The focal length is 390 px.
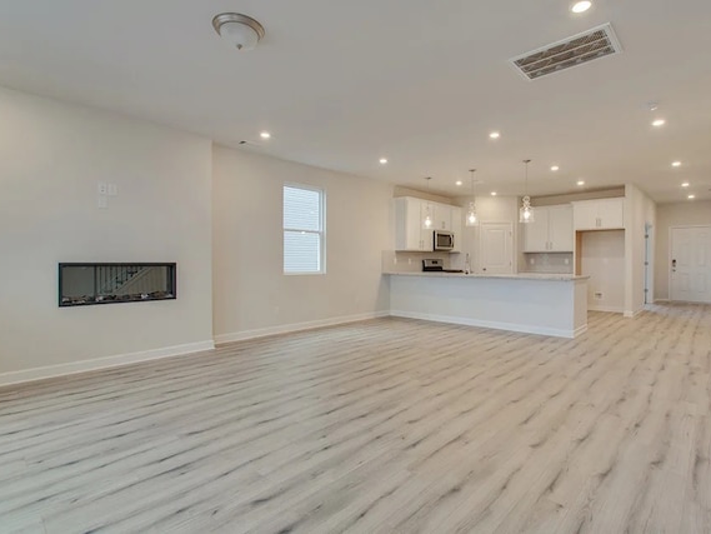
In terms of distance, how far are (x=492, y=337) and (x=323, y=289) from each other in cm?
286

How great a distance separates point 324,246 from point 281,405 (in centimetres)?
392

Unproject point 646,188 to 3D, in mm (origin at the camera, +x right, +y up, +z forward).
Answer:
(6046, 1635, 7906)

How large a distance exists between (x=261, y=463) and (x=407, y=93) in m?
3.23

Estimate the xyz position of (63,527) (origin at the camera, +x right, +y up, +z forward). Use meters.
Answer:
(-1.28, -1.14, 1.76)

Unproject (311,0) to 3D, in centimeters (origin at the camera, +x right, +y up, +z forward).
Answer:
(-26, 161, 238)

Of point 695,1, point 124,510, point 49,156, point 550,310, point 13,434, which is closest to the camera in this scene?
point 124,510

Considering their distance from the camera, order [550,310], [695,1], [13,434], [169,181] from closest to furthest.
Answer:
1. [695,1]
2. [13,434]
3. [169,181]
4. [550,310]

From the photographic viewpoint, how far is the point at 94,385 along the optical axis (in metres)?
3.68

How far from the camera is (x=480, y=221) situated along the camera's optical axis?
30.2ft

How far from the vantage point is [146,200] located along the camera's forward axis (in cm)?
456

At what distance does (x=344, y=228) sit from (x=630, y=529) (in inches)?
231

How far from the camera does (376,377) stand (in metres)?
3.81

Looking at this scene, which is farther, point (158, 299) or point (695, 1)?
point (158, 299)

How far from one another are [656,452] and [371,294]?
5.57 m

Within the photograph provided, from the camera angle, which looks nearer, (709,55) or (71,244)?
(709,55)

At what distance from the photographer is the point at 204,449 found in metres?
2.42

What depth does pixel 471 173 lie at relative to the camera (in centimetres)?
682

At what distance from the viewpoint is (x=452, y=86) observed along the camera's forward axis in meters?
3.46

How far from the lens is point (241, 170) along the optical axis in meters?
5.66

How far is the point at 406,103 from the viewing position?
3856mm

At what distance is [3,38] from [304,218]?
4101 mm

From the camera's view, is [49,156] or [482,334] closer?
[49,156]
